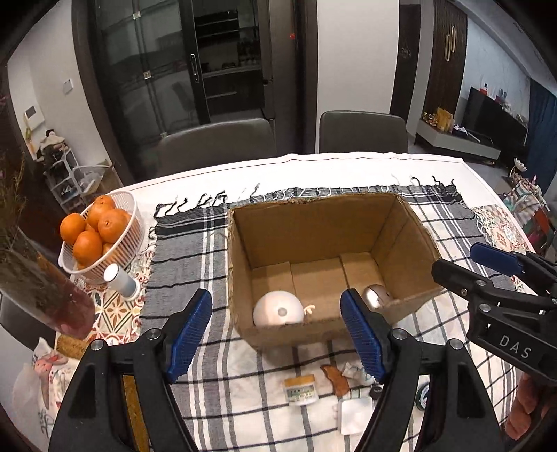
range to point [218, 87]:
2.493 m
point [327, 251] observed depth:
0.346 m
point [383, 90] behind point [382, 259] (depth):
0.781 m
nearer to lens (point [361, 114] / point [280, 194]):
point [280, 194]
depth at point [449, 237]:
0.385 m
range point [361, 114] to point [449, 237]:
0.494 m
